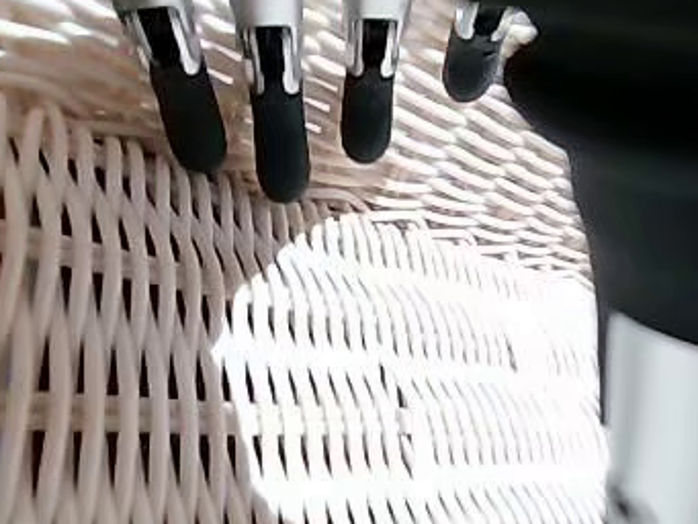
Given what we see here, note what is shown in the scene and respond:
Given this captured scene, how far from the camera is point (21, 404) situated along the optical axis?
0.10 meters

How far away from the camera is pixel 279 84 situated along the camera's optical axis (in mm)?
134

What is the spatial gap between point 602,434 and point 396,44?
0.513 ft

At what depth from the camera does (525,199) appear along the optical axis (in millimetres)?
224

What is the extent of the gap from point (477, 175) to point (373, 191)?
35 mm

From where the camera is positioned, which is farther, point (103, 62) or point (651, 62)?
point (103, 62)

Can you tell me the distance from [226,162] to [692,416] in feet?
0.40

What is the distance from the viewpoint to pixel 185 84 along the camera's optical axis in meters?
0.13

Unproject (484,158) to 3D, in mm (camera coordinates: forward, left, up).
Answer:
(203, -41, 32)

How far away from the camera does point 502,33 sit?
14.8 cm

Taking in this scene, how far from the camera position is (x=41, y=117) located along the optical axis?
13.1 centimetres

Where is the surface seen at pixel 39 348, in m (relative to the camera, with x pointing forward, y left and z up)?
(0.105, 0.053, -0.015)

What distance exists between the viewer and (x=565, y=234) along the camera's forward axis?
0.25 m

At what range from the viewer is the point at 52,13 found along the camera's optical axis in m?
0.12

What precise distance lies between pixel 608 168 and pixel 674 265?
0.42 inches

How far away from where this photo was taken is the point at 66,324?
11.1 cm

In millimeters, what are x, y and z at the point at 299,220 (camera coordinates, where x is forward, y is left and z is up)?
(180, 14, 12)

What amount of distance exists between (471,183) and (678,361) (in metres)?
0.15
